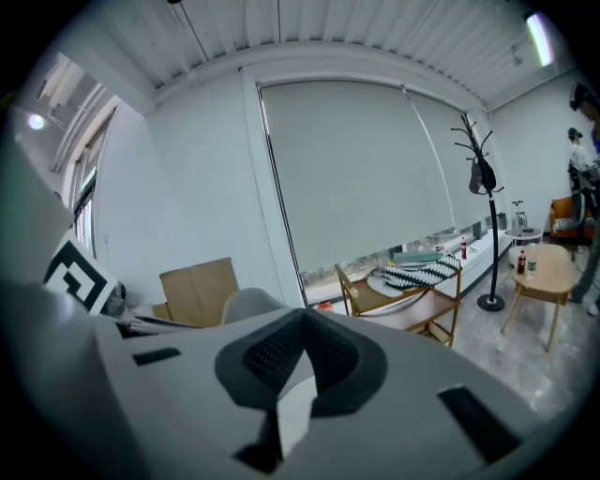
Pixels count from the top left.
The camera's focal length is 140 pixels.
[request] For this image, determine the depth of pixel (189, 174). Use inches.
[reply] Approximately 31.1 in.
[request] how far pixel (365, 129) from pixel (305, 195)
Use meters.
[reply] approx 0.857 m
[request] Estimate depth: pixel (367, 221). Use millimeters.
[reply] About 1063 mm from the camera.
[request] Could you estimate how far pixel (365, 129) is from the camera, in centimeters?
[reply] 103.2 cm from the camera.
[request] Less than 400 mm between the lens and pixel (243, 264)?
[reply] No.
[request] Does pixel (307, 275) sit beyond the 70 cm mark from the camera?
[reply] Yes.
